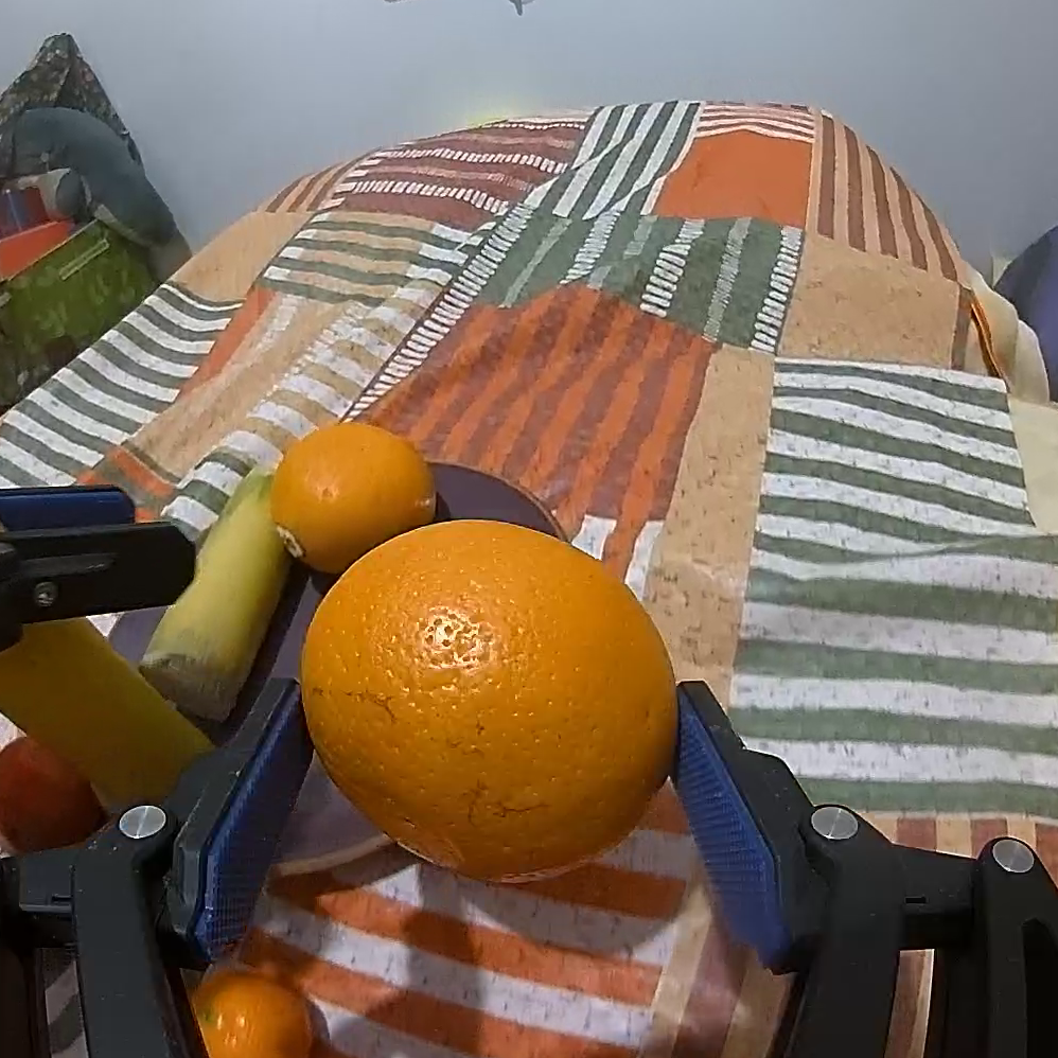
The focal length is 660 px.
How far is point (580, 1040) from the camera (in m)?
0.124
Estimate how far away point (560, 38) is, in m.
0.977
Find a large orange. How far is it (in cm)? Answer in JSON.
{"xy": [487, 683], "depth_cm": 8.8}
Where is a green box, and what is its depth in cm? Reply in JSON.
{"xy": [10, 338], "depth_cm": 120.1}
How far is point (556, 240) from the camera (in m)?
0.433
